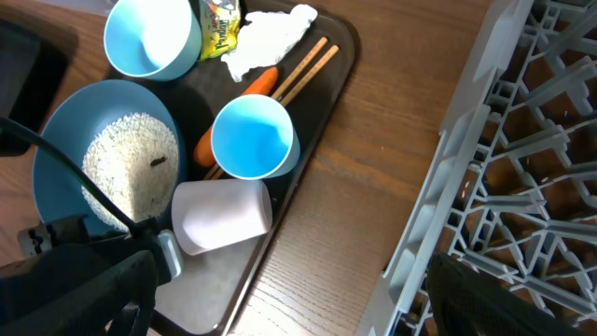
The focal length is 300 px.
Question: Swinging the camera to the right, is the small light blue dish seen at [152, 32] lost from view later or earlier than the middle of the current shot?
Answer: earlier

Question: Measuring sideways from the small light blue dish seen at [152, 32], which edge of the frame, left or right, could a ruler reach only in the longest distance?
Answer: right

